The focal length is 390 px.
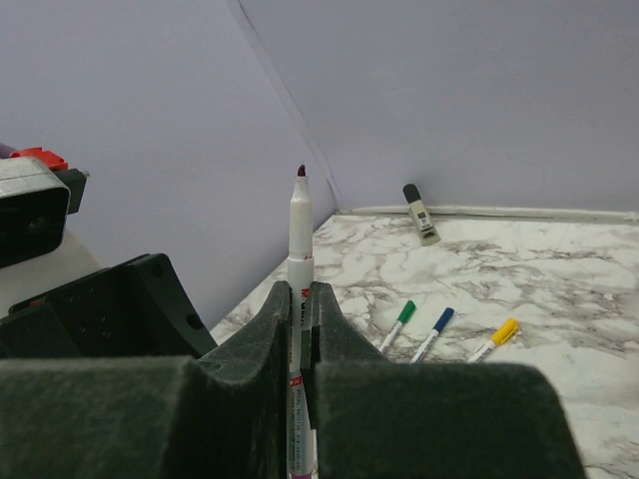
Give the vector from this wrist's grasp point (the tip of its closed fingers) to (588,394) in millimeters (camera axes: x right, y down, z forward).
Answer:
(266, 130, 227)

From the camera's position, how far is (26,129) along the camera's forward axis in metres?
0.567

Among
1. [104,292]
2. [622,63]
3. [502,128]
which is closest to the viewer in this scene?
[104,292]

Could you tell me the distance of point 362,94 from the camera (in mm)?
739

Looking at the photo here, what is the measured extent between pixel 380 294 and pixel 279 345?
0.559 metres

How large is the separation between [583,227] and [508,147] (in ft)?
0.535

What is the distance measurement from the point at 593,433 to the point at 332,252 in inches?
21.03

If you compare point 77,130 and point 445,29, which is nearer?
point 445,29

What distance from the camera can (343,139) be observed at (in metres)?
0.845

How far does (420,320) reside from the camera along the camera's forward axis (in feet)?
1.805

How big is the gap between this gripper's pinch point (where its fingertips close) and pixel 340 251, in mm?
650

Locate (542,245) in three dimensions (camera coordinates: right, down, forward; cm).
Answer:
(32.4, 0.7, 57.1)

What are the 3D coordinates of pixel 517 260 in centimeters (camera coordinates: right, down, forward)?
(28.5, 2.8, 56.7)

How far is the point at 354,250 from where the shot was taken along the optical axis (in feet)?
2.555

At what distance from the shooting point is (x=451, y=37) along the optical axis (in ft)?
1.870

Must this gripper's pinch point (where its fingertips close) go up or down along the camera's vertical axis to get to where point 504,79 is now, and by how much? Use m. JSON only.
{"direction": "up", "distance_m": 0.251}

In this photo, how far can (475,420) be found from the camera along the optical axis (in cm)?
3.2

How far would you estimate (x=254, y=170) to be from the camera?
83.6cm

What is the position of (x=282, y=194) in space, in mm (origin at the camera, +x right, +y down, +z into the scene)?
(-89, -107, 889)

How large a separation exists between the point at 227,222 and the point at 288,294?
70.2 cm

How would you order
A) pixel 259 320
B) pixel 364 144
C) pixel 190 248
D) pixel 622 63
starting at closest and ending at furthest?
pixel 259 320 < pixel 622 63 < pixel 190 248 < pixel 364 144

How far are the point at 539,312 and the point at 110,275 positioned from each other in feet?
1.551

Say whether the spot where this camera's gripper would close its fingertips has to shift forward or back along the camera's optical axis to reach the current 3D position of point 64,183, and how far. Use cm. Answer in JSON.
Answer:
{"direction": "forward", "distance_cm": 2.1}

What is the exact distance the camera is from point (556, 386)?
0.395 m

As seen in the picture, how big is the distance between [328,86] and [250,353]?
0.775m

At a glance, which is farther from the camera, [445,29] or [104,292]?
[445,29]

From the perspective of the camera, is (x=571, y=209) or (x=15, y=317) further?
(x=571, y=209)
